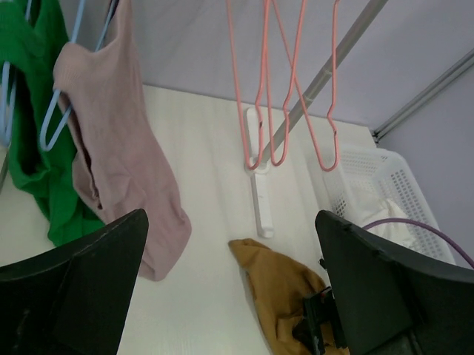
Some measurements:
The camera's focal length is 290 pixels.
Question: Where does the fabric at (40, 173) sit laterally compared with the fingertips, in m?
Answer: Roughly 0.241m left for the fabric at (40, 173).

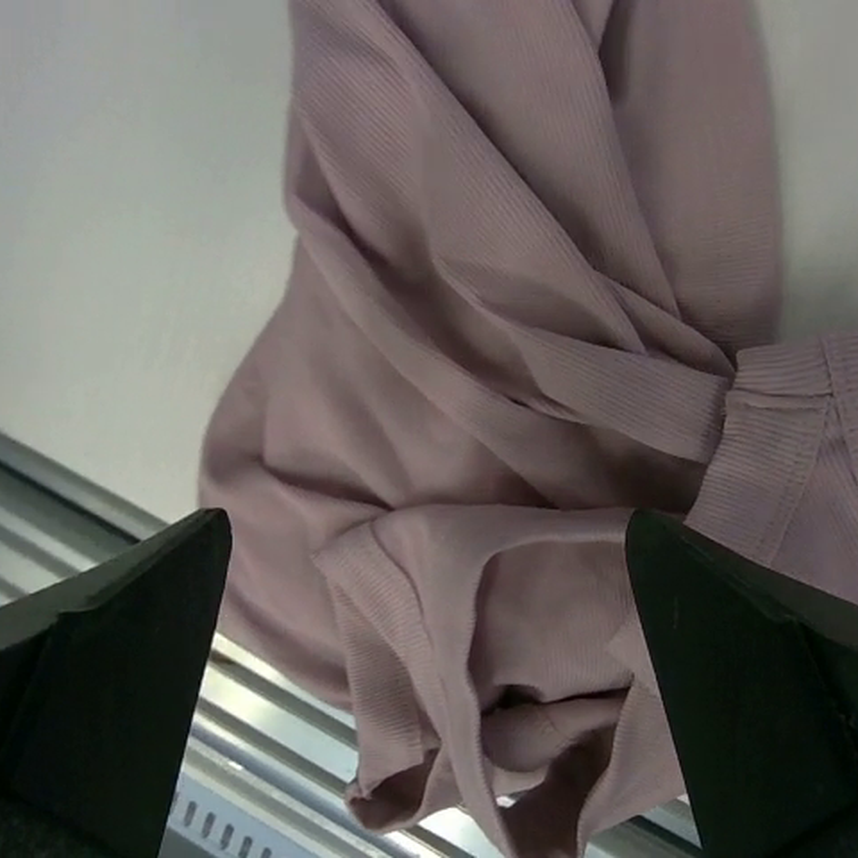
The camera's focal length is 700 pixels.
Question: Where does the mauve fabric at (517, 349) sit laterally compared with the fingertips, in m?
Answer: Roughly 0.026m right for the mauve fabric at (517, 349).

